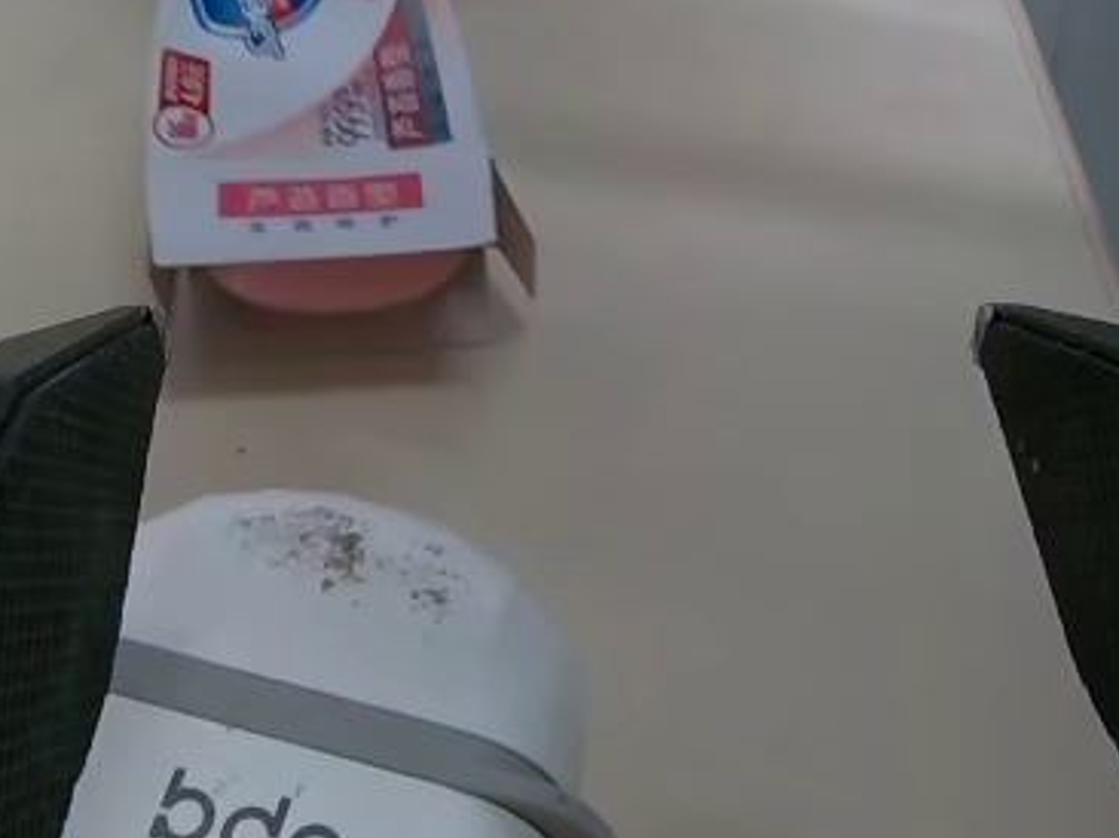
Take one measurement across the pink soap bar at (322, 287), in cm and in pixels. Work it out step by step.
Real span ≈ 3.9 cm
Edges: (229, 294), (454, 279)
Span in pixels = sqrt((454 - 229)^2 + (294 - 279)^2) = 225 px
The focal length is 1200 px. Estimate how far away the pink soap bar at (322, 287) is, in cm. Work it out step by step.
Depth = focal length * real span / span in pixels = 1200 * 3.9 / 225 = 20.8 cm
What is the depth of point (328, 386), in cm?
21.6
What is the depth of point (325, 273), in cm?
20.7
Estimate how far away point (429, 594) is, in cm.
14.4
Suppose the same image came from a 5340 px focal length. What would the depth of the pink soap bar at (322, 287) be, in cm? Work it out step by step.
Depth = focal length * real span / span in pixels = 5340 * 3.9 / 225 = 92.6 cm
